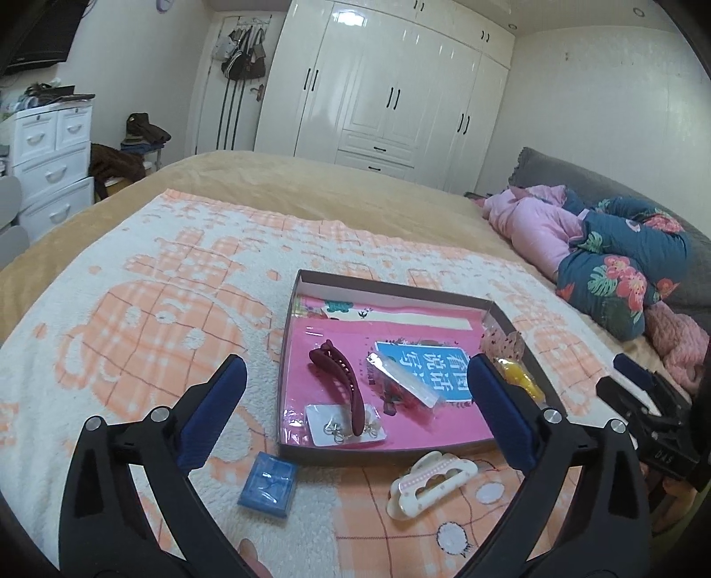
the point at (444, 434) observed depth	0.2 m
estimated depth of the point at (148, 145)	1.4 m
farther from camera (the point at (499, 135) vs the point at (466, 504))	the point at (499, 135)
the point at (552, 189) to the point at (377, 176) dist	1.2 m
spatial distance the point at (499, 135) to the point at (553, 342)	2.8 m
